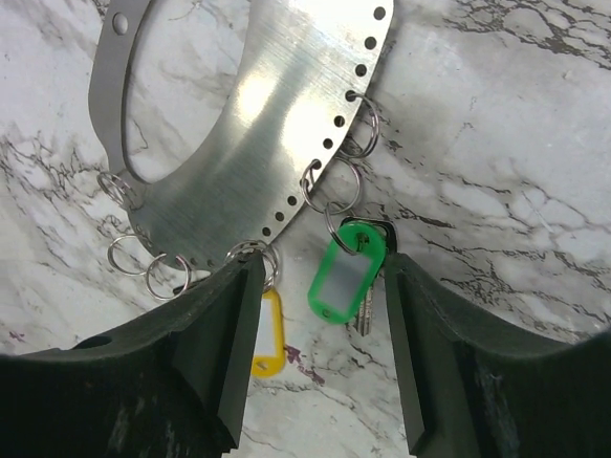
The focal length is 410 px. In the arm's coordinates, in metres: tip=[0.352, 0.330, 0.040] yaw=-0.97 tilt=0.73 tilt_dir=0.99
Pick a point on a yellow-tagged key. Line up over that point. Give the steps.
Yellow-tagged key: at (268, 352)
Spot straight below the gripper: (338, 248)
Offset right in the picture ≈ -0.038 m
Offset up in the picture ≈ -0.056 m
Picture right, in the arm's axes = (cos(yaw), sin(yaw)) = (cos(-0.97), sin(-0.97)) = (0.565, -0.825)
Picture up, in the arm's axes = (-sin(yaw), cos(yaw)) = (0.825, 0.565)
Move = offset right × picture right + offset up × picture up = -0.038 × (0.565, -0.825) + (-0.056) × (0.825, 0.565) = (-0.068, 0.000) m
Target = tip + move = (0.352, 0.330) + (-0.068, 0.000) = (0.284, 0.330) m
Distance to move = √((-0.068)² + 0.000²) = 0.068 m
Lined up to begin with (within 0.02 m)? 0.068 ≥ 0.02, so no
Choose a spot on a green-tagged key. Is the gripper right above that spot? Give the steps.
Green-tagged key: at (343, 280)
Spot straight below the gripper: (338, 248)
Offset right in the picture ≈ 0.000 m
Offset up in the picture ≈ -0.014 m
Picture right, in the arm's axes = (cos(yaw), sin(yaw)) = (cos(-0.97), sin(-0.97)) = (0.565, -0.825)
Picture up, in the arm's axes = (-sin(yaw), cos(yaw)) = (0.825, 0.565)
Move = offset right × picture right + offset up × picture up = 0.000 × (0.565, -0.825) + (-0.014) × (0.825, 0.565) = (-0.012, -0.008) m
Target = tip + move = (0.352, 0.330) + (-0.012, -0.008) = (0.340, 0.322) m
Distance to move = √((-0.012)² + (-0.008)²) = 0.014 m
Lined up (within 0.02 m)? 0.014 < 0.02, so yes
